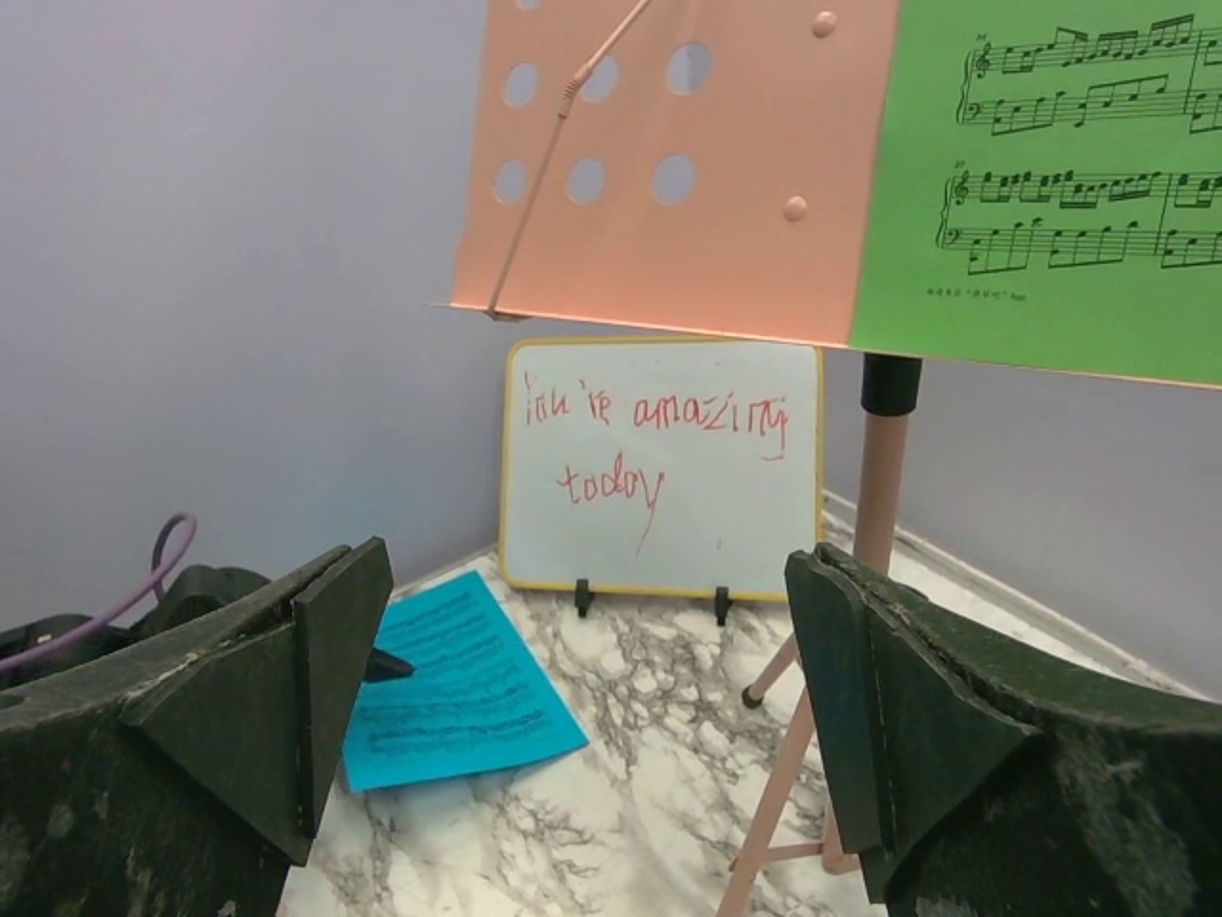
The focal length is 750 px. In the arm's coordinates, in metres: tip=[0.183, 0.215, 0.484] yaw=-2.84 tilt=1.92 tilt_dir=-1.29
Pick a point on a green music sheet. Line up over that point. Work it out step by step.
Green music sheet: at (1045, 209)
Spot straight below the gripper: below the image
Offset right in the image ~ 0.142 m
Offset up in the image ~ 0.118 m
Image right, in the arm's axes = (cos(yaw), sin(yaw)) = (cos(-2.84), sin(-2.84)) = (-0.955, -0.297)
Image up, in the arm's axes = (-sin(yaw), cos(yaw)) = (0.297, -0.955)
Move = offset right * image right + offset up * image up = 0.142 * (-0.955, -0.297) + 0.118 * (0.297, -0.955) = (-0.101, -0.155) m
Target = tip + move = (0.183, 0.215) + (-0.101, -0.155) = (0.082, 0.060) m
Distance to move = sqrt((-0.101)**2 + (-0.155)**2) = 0.185 m
Lined up before moving (within 0.02 m)? 0.185 >= 0.02, so no
